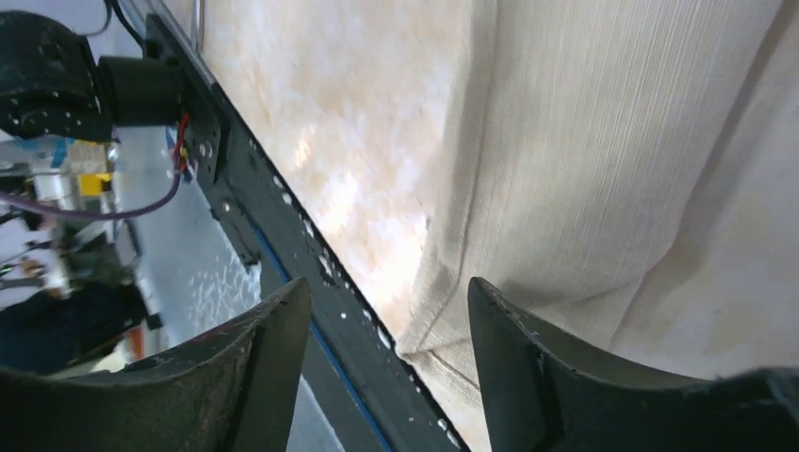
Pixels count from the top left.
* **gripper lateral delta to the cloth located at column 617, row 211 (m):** right 0.069
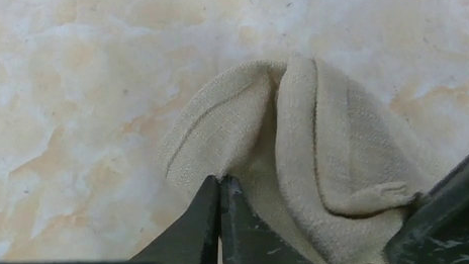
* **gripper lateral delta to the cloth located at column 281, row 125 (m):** right 0.020
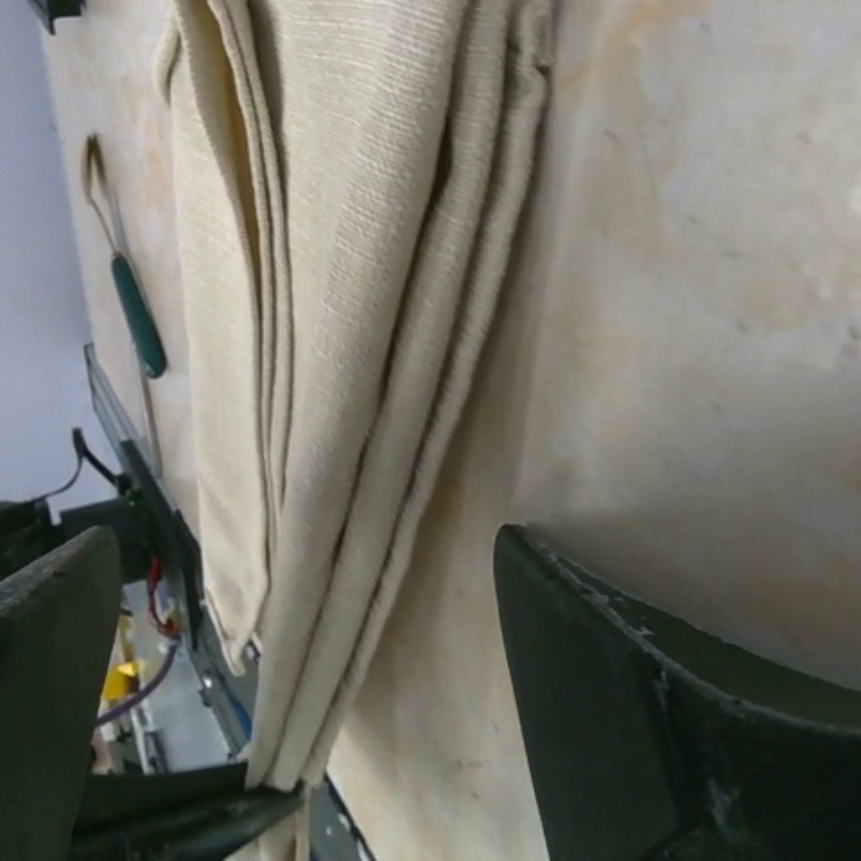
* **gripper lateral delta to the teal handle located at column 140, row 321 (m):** left 0.101
